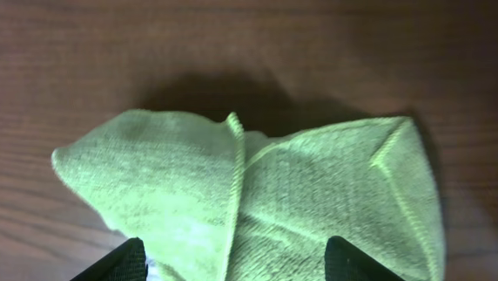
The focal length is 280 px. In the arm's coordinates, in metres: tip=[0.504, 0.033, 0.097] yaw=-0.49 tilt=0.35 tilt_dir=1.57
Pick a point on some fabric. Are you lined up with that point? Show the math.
Fabric: at (235, 199)
Spot straight below the gripper: (252, 200)
Error right in the image ≈ -0.006 m
Error up in the image ≈ 0.008 m
Image right, in the arm's axes = (cos(yaw), sin(yaw)) = (cos(-0.49), sin(-0.49)) = (0.882, -0.471)
Image up, in the arm's axes = (-sin(yaw), cos(yaw)) = (0.471, 0.882)
Move = error right · image right + error up · image up = -0.006 · (0.882, -0.471) + 0.008 · (0.471, 0.882) = (-0.002, 0.010) m
New position = tip + move = (0.504, 0.033) + (-0.002, 0.010) = (0.502, 0.043) m
Length of the move = √((-0.002)² + 0.010²) = 0.010 m
Lined up (within 0.02 m)? 0.010 < 0.02, so yes
